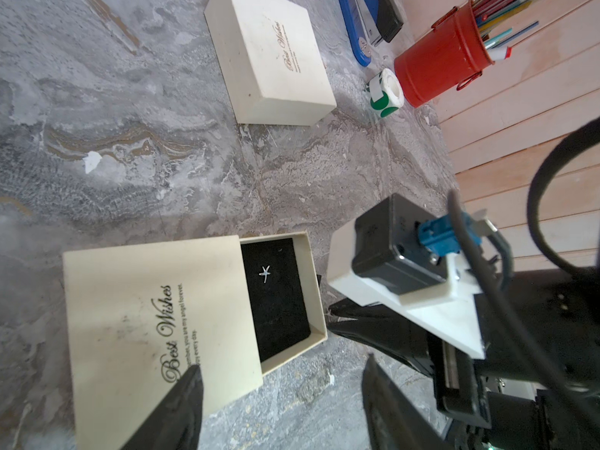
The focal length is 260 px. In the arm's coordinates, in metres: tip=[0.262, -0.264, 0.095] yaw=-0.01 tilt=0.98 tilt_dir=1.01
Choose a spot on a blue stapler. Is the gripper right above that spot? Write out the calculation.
Blue stapler: pixel (372, 16)
Where the gripper would land: (229, 357)
Gap right in the image: about 0.173 m
Gap up in the image: about 0.366 m
Image right, in the arm's axes = (cos(yaw), sin(yaw)) = (cos(-0.01), sin(-0.01)) = (1.000, -0.010)
Image up, in the arm's axes = (-sin(yaw), cos(yaw)) = (0.010, 1.000)
Move = gap right * image right + gap up * image up = 0.173 * (1.000, -0.010) + 0.366 * (0.010, 1.000) = (0.177, 0.364) m
New position = tip + move = (0.262, -0.264) + (0.177, 0.364) = (0.439, 0.100) m
Length of the move = sqrt(0.177^2 + 0.364^2) = 0.405 m
Lined up (within 0.02 m)? 0.405 >= 0.02, so no
